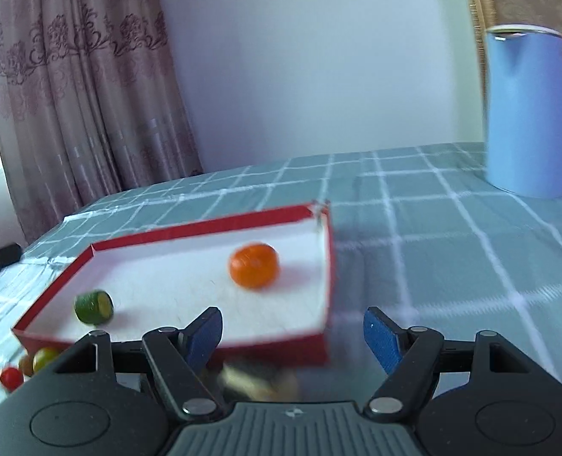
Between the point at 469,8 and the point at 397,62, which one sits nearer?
the point at 469,8

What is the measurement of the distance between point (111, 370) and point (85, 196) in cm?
115.7

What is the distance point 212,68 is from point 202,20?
0.240 m

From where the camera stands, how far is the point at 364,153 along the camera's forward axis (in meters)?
0.639

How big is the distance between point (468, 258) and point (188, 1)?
1.485m

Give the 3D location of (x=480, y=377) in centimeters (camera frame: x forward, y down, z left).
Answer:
(5.7, 3.5, -4.6)

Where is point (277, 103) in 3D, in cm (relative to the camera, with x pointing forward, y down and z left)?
(120.7, -50.0, 1.6)

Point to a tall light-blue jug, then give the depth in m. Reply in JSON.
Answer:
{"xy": [528, 111], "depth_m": 0.299}

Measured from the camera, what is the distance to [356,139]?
113.7 centimetres

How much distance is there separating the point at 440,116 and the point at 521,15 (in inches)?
18.96

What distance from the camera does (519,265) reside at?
226 mm

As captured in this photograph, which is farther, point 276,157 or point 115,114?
point 276,157

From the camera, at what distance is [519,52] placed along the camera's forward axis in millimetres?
268

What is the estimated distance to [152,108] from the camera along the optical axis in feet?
4.226

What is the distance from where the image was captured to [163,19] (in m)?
1.208

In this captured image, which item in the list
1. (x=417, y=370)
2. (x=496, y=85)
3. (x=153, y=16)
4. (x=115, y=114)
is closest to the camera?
(x=417, y=370)

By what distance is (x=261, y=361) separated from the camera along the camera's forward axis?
18.2cm

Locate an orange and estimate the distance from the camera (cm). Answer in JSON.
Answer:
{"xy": [254, 271], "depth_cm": 27.7}

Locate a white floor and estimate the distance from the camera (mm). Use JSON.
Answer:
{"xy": [168, 289], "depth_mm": 316}

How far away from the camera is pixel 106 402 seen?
5.2 cm
